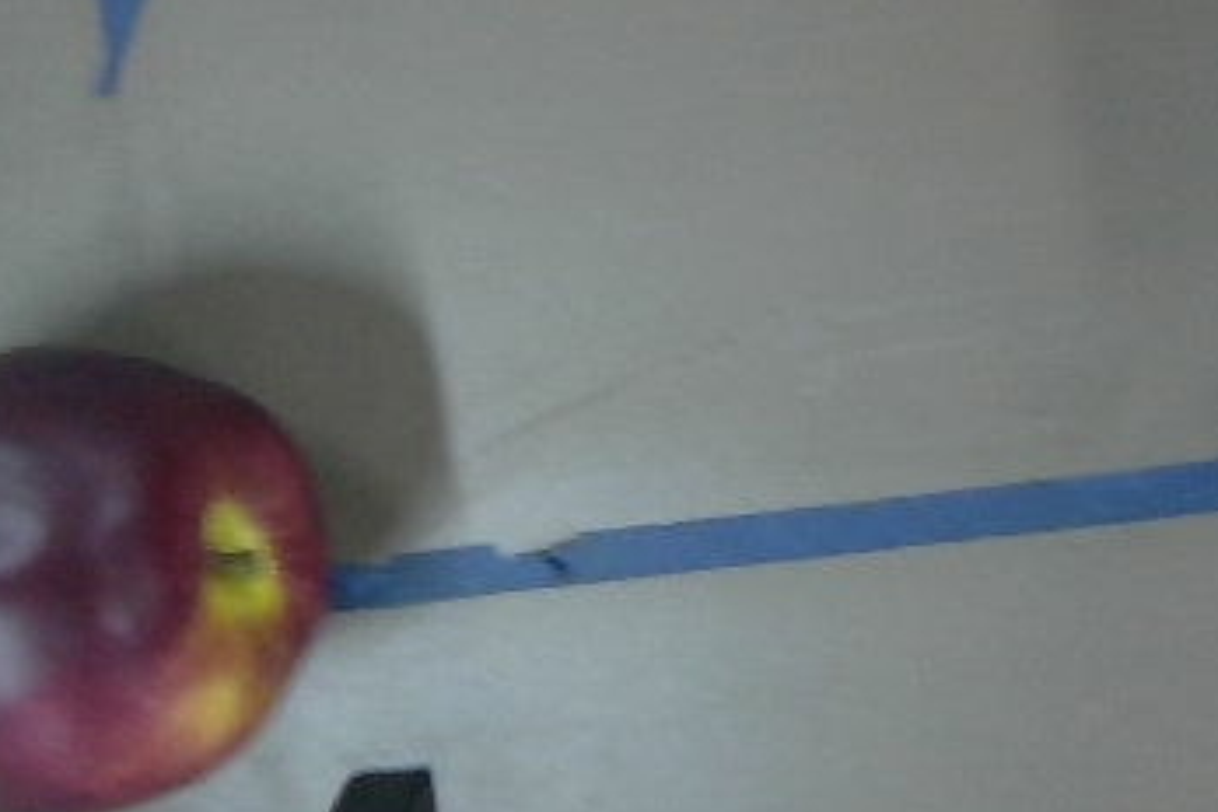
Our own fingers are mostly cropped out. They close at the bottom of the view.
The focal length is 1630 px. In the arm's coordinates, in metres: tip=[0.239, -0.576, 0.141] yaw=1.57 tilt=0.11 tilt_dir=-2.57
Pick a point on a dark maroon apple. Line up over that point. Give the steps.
Dark maroon apple: at (50, 579)
Going straight down, the gripper lands at: (914, 502)
Error right in the picture: about -0.132 m
Error up in the picture: about 0.002 m
Picture right, in the arm's axes = (cos(yaw), sin(yaw)) = (cos(1.57), sin(1.57)) = (0.001, 1.000)
Picture up, in the arm's axes = (-sin(yaw), cos(yaw)) = (-1.000, 0.001)
Move = error right * picture right + error up * picture up = -0.132 * (0.001, 1.000) + 0.002 * (-1.000, 0.001) = (-0.002, -0.132) m
New position = tip + move = (0.239, -0.576) + (-0.002, -0.132) = (0.237, -0.708) m
Distance to move = sqrt((-0.002)^2 + (-0.132)^2) = 0.132 m
Lined up before moving (within 0.02 m)? 0.132 >= 0.02, so no
